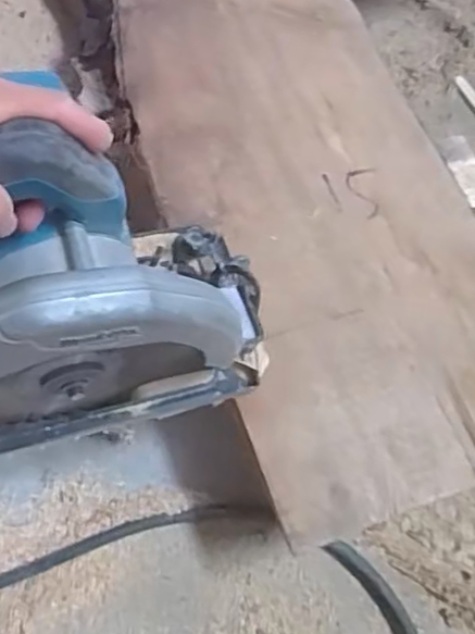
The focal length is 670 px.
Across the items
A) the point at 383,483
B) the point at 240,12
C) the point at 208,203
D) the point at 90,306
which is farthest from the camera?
the point at 240,12

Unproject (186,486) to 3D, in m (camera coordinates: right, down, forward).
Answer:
(-0.041, 0.122, 0.524)

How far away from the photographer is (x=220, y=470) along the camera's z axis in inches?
21.57

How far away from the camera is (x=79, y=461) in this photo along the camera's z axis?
520mm

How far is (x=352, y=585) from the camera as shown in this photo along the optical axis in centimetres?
52.4

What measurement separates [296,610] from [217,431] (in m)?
0.134

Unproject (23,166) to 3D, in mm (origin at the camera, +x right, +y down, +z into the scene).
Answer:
(-102, -71, 302)

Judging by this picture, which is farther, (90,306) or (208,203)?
(208,203)

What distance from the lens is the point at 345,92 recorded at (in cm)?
58.8

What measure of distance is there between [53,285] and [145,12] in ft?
1.271

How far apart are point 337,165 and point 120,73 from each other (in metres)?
0.202

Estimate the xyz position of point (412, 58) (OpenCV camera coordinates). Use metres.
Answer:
(0.185, -0.281, 0.727)

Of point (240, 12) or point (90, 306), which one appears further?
point (240, 12)

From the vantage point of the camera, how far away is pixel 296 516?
0.454 meters

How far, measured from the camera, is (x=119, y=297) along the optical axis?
0.315m

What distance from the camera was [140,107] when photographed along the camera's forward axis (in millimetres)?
550

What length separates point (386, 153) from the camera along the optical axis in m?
0.574

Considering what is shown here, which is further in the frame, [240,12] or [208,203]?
[240,12]

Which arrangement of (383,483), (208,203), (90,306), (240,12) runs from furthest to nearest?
(240,12)
(208,203)
(383,483)
(90,306)

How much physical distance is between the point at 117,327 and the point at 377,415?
0.228m

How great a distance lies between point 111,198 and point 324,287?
0.694 ft

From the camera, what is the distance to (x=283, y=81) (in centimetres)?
57.3

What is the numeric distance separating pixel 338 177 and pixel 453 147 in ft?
0.500
